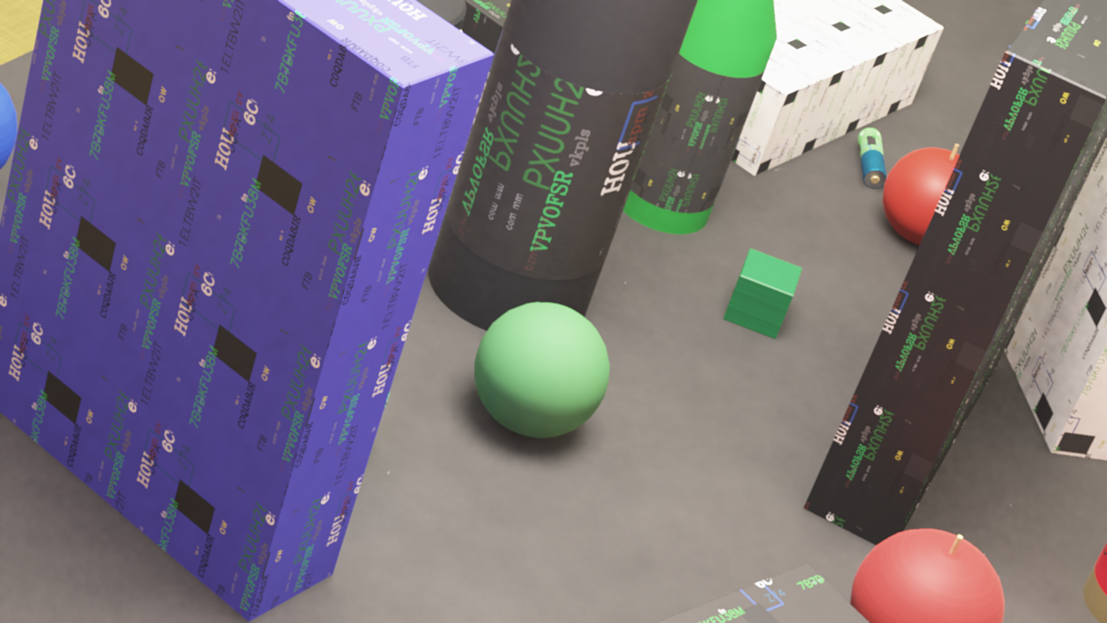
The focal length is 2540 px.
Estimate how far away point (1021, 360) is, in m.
1.429
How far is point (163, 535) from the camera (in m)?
1.119
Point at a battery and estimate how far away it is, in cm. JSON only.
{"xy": [872, 158], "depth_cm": 156.3}
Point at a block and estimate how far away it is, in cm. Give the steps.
Location: (762, 293)
Endpoints: (749, 329), (776, 258)
Apparent size = sqrt((776 - 749)**2 + (329 - 258)**2) = 76 px
True size ~ 4.2 cm
Depth = focal length * true size / apparent size = 2540 * 4.2 / 76 = 140.4 cm
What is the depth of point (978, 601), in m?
1.161
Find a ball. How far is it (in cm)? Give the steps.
Location: (542, 370)
Endpoints: (474, 370), (609, 370)
Apparent size = 609 - 474 = 135 px
True size ~ 6.5 cm
Depth = focal length * true size / apparent size = 2540 * 6.5 / 135 = 122.3 cm
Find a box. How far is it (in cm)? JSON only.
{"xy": [972, 269], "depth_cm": 118.1}
